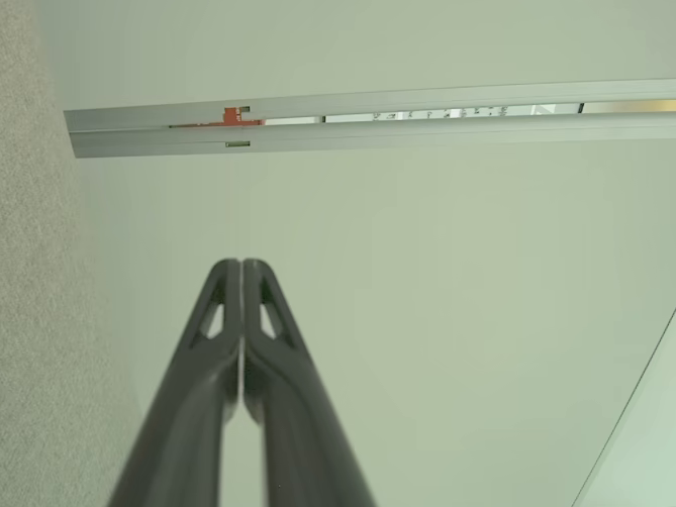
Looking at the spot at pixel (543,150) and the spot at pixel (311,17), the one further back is the spot at pixel (543,150).
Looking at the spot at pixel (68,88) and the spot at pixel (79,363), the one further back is the spot at pixel (68,88).
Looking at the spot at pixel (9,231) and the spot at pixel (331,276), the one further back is the spot at pixel (331,276).
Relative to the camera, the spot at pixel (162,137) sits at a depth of 65 cm.
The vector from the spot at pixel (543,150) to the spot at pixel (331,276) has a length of 34 cm.
